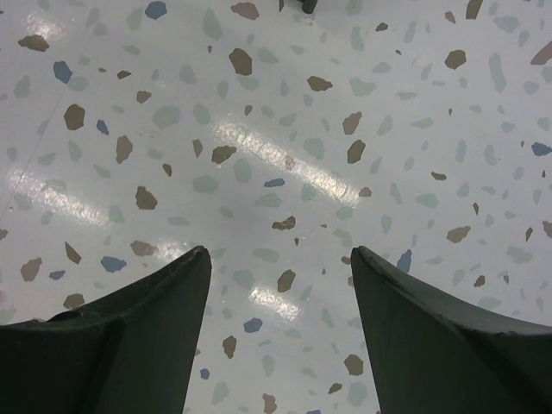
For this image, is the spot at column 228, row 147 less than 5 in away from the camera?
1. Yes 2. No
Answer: 2
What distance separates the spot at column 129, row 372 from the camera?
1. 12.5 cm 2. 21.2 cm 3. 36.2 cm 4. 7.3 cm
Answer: 4
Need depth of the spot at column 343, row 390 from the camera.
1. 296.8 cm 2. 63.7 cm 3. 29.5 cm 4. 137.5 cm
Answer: 3
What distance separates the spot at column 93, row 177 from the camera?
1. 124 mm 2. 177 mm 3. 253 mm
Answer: 3
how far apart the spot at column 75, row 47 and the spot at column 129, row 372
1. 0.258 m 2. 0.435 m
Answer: 1
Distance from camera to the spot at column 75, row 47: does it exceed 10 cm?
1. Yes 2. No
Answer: 1
